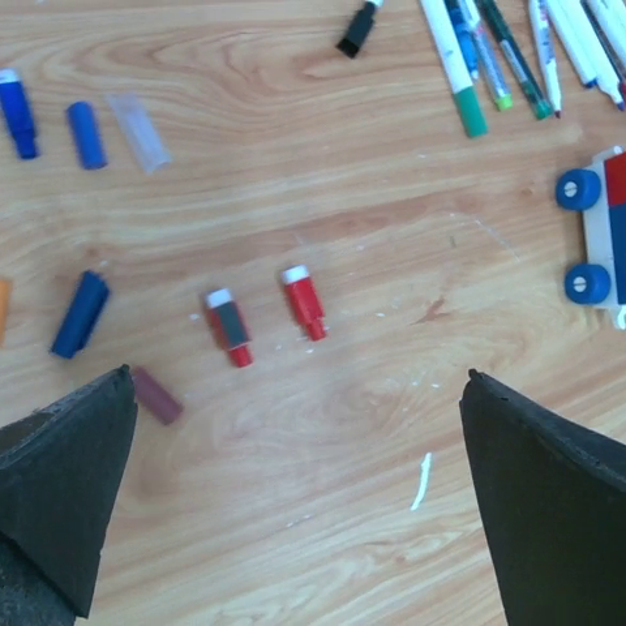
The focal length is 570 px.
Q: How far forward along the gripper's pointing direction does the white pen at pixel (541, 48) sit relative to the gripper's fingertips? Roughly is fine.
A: Looking down the gripper's axis, the fingertips are behind the white pen at pixel (541, 48) by 31 cm.
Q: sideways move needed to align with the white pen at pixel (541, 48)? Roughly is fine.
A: To line the gripper up with the white pen at pixel (541, 48), it needs to move 16 cm right.
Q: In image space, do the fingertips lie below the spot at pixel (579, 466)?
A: No.
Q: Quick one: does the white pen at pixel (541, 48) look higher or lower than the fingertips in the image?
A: The white pen at pixel (541, 48) is higher in the image.
